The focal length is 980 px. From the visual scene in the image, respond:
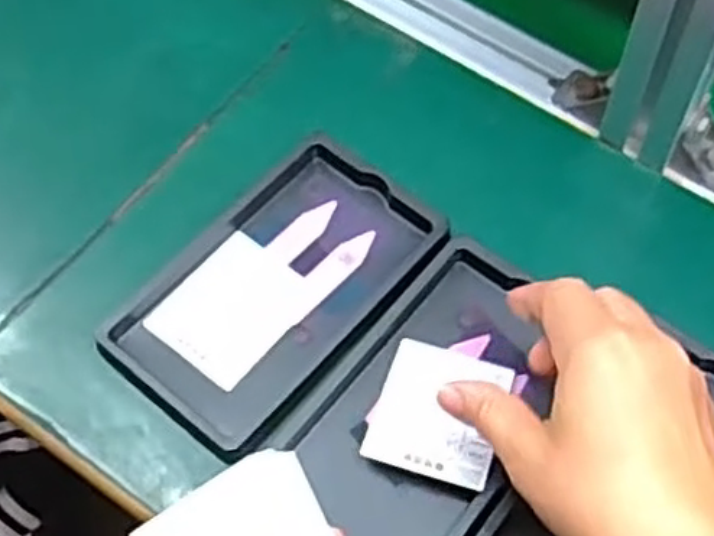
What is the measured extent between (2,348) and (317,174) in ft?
0.582

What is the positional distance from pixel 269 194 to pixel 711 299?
0.231 m

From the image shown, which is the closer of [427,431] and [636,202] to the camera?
[427,431]

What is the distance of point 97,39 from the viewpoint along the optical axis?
563 mm

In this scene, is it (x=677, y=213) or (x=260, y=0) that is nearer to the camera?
(x=677, y=213)

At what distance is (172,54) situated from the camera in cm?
56.0

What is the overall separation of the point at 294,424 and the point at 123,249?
0.433 feet

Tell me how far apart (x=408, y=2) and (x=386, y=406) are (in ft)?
0.846

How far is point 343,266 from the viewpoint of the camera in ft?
1.603

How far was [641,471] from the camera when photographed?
0.324 m

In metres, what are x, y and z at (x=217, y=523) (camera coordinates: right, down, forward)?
(-0.053, 0.098, 0.369)

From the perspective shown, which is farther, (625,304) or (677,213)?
(677,213)

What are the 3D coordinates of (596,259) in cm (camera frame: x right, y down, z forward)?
(12.3, -0.4, 50.1)

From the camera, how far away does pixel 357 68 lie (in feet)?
1.821

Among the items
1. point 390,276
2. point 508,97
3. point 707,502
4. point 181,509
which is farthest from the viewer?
point 508,97

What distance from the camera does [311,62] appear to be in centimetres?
55.5

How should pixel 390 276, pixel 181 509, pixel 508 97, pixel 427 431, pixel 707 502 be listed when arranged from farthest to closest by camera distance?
1. pixel 508 97
2. pixel 390 276
3. pixel 427 431
4. pixel 181 509
5. pixel 707 502

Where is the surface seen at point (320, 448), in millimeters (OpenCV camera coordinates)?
(-17, 81, 435)

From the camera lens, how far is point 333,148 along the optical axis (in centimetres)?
50.7

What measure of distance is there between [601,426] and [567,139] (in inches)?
9.34

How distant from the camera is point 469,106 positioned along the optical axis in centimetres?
54.6

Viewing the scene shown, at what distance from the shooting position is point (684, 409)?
34.1 centimetres

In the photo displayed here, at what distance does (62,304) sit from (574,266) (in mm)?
256
